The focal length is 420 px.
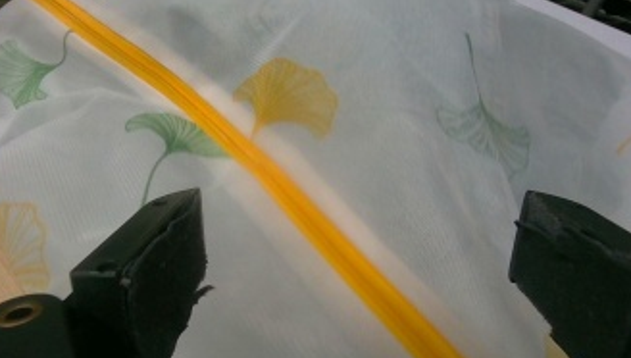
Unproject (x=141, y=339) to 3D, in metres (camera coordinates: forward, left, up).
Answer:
(0.067, 0.028, -0.026)

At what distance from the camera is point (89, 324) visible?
6.4cm

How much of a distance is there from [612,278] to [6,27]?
28.4 cm

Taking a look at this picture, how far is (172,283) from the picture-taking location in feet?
0.262

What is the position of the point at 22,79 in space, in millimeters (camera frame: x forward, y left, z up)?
(220, 154, 52)

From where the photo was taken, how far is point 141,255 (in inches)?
2.71

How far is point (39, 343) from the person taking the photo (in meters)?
0.055

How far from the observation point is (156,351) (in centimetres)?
7.3

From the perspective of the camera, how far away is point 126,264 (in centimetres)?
6.6

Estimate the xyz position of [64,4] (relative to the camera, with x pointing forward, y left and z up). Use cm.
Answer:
(21.5, 12.7, 8.8)

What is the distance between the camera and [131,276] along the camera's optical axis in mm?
65

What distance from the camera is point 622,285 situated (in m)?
0.067

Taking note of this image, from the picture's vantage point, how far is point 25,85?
0.219 m
